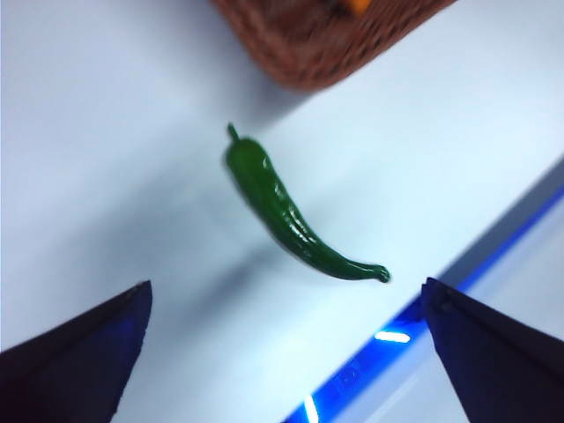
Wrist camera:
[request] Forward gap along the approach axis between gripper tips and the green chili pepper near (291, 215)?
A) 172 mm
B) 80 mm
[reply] A
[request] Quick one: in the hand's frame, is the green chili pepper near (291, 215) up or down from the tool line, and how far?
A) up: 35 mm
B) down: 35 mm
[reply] B
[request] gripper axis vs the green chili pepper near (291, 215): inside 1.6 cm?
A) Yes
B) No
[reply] B
